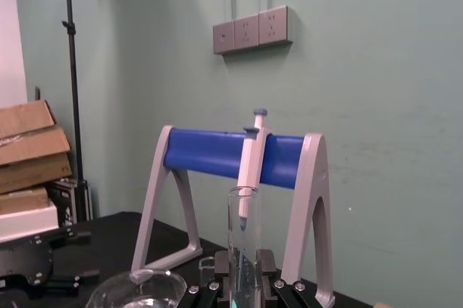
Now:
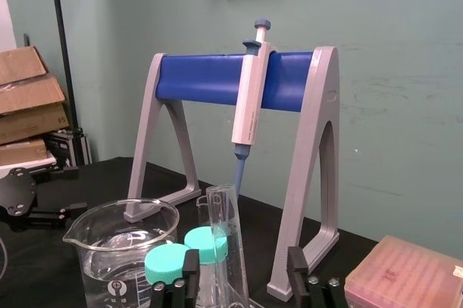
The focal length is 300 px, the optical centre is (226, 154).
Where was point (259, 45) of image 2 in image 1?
[257, 130]
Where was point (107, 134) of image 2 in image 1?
[109, 184]
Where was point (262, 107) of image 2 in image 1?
[260, 182]
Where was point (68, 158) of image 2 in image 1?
[69, 207]
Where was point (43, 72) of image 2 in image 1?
[51, 123]
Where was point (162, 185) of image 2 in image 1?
[165, 243]
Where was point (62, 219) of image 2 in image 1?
[76, 287]
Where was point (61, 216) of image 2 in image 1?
[76, 284]
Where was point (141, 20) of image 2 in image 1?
[148, 81]
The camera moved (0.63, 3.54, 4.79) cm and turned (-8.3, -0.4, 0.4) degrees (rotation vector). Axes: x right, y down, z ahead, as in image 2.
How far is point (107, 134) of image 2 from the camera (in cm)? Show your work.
Same point in image 1: (109, 184)
Lens distortion: small
Corrected for the turn = (109, 184) rotated by (8.3, 0.4, -0.4) degrees = (112, 141)
Shift in y = 141 - 134 = 7 px, too small to triangulate
Depth by eye ≈ 154.9 cm
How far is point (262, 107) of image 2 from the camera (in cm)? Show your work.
Same point in image 1: (260, 182)
Lens distortion: small
Corrected for the turn = (260, 182) rotated by (8.3, 0.4, -0.4) degrees = (262, 138)
Shift in y = 138 - 107 = 31 px
Pixels from centre = 138 - 154 = -16 px
Depth = (focal length · move down - pixels from centre · move ahead) / shift = (300 · 3.54 - (-16) · 4.79) / 31 = (1062 - (-76.64)) / 31 = 1138.64 / 31 = 36.7 cm
